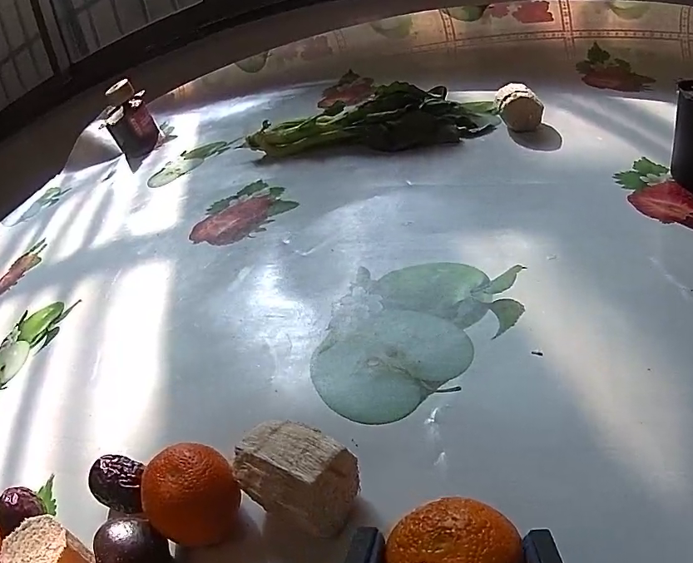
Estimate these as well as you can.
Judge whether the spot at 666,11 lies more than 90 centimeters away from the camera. no
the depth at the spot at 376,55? Roughly 54.2 centimeters.
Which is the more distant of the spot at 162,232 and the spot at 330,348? The spot at 162,232 is deeper.
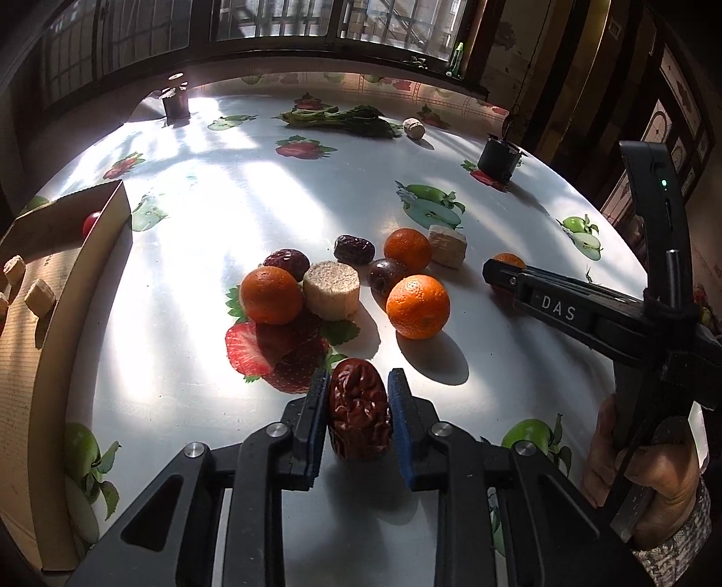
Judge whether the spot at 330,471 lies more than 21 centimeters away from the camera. no
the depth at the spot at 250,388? Roughly 12.6 centimeters.
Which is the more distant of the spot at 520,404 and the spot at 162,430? The spot at 520,404 is deeper.
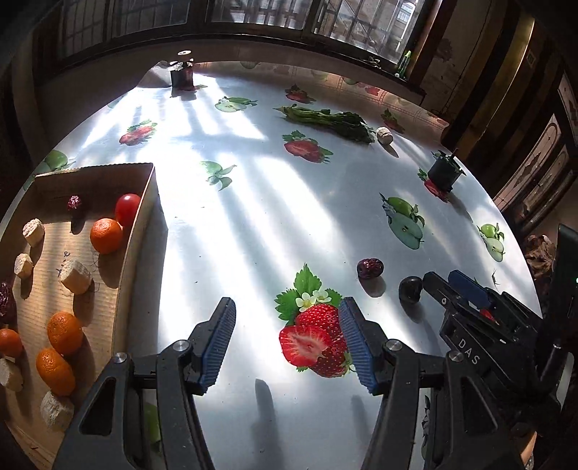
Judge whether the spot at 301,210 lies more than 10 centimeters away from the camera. yes
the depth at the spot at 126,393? Roughly 4.7 centimeters.
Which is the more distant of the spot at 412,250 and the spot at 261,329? The spot at 412,250 is deeper.
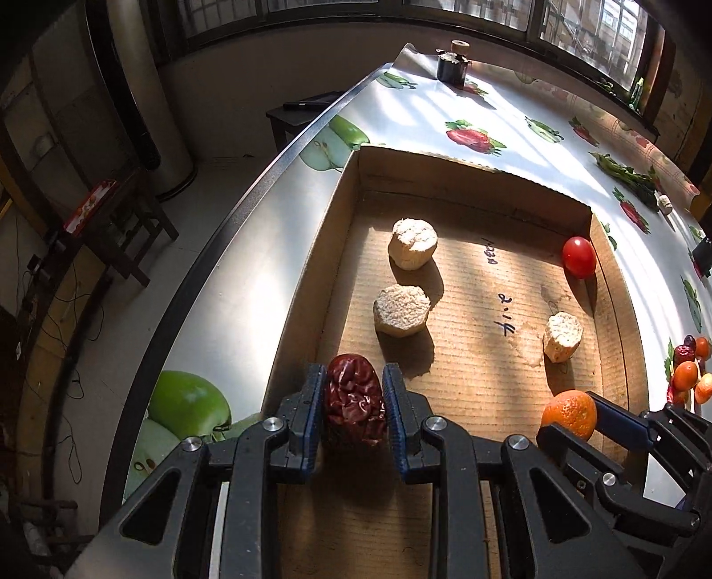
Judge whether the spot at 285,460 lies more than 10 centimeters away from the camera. no
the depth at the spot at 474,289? Roughly 15.5 centimeters.
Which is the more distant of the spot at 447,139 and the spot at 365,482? The spot at 447,139 is deeper.
